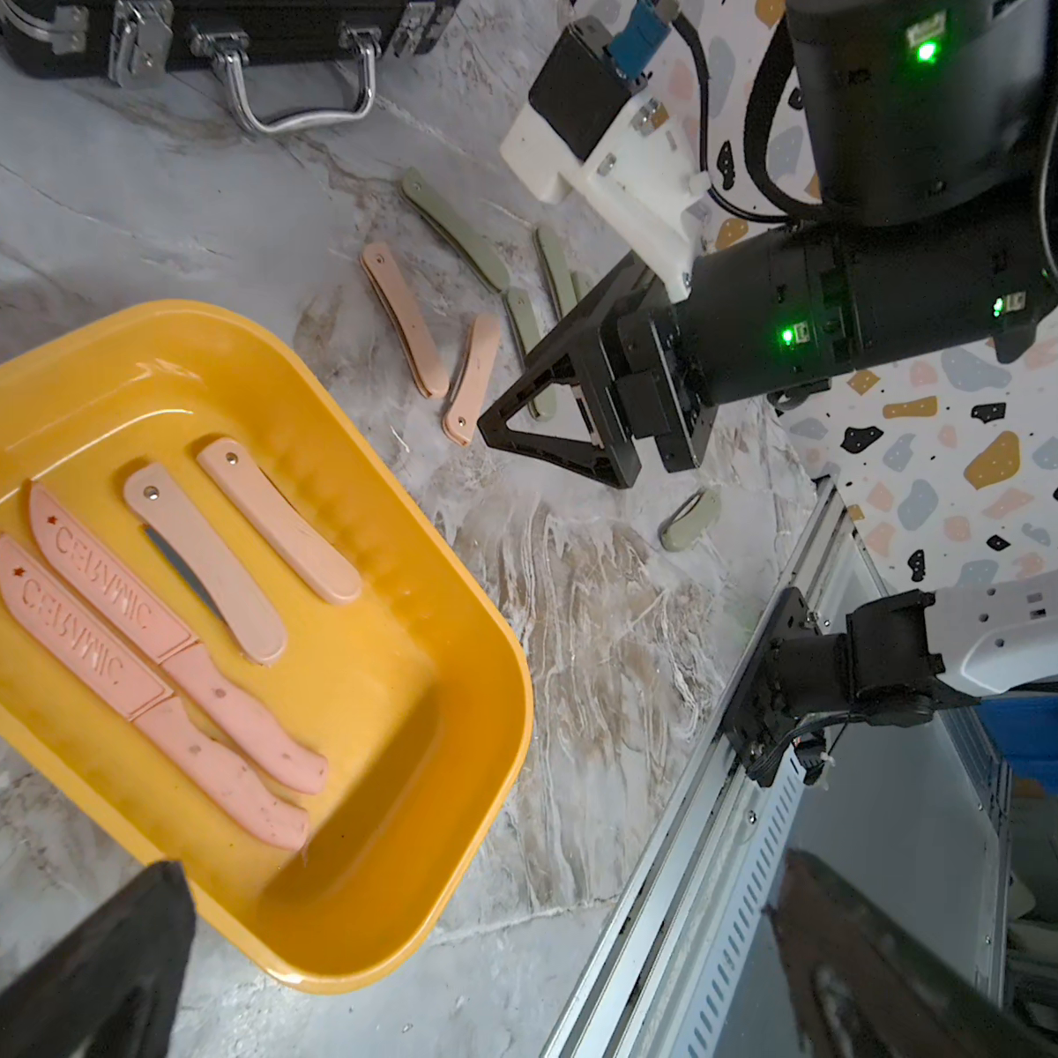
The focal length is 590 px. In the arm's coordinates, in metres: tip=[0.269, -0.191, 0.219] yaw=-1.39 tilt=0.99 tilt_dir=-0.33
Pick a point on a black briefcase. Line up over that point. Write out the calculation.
Black briefcase: pixel (125, 41)
Where the gripper would land: (197, 821)
Error right in the image ≈ -0.086 m
Error up in the image ≈ 0.319 m
Image right, in the arm's axes = (cos(yaw), sin(yaw)) = (cos(-1.39), sin(-1.39)) = (0.180, -0.984)
Image up, in the arm's axes = (-sin(yaw), cos(yaw)) = (0.984, 0.180)
Move = error right * image right + error up * image up = -0.086 * (0.180, -0.984) + 0.319 * (0.984, 0.180) = (0.298, 0.142) m
Target = tip + move = (0.269, -0.191) + (0.298, 0.142) = (0.567, -0.049) m
Distance to move = sqrt(0.298^2 + 0.142^2) = 0.330 m
Already lined up (within 0.02 m)? 0.330 >= 0.02, so no
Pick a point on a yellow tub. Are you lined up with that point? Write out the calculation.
Yellow tub: pixel (396, 685)
Where the gripper would land: (197, 821)
Error right in the image ≈ 0.090 m
Error up in the image ≈ 0.060 m
Image right, in the arm's axes = (cos(yaw), sin(yaw)) = (cos(-1.39), sin(-1.39)) = (0.180, -0.984)
Image up, in the arm's axes = (-sin(yaw), cos(yaw)) = (0.984, 0.180)
Move = error right * image right + error up * image up = 0.090 * (0.180, -0.984) + 0.060 * (0.984, 0.180) = (0.075, -0.078) m
Target = tip + move = (0.269, -0.191) + (0.075, -0.078) = (0.344, -0.269) m
Distance to move = sqrt(0.075^2 + (-0.078)^2) = 0.108 m
Lined up (within 0.02 m)? 0.108 >= 0.02, so no
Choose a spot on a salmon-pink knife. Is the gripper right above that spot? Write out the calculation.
Salmon-pink knife: pixel (72, 548)
Where the gripper would land: (197, 821)
Error right in the image ≈ -0.063 m
Error up in the image ≈ 0.098 m
Image right, in the arm's axes = (cos(yaw), sin(yaw)) = (cos(-1.39), sin(-1.39)) = (0.180, -0.984)
Image up, in the arm's axes = (-sin(yaw), cos(yaw)) = (0.984, 0.180)
Move = error right * image right + error up * image up = -0.063 * (0.180, -0.984) + 0.098 * (0.984, 0.180) = (0.085, 0.080) m
Target = tip + move = (0.269, -0.191) + (0.085, 0.080) = (0.354, -0.111) m
Distance to move = sqrt(0.085^2 + 0.080^2) = 0.117 m
Lined up (within 0.02 m)? 0.117 >= 0.02, so no
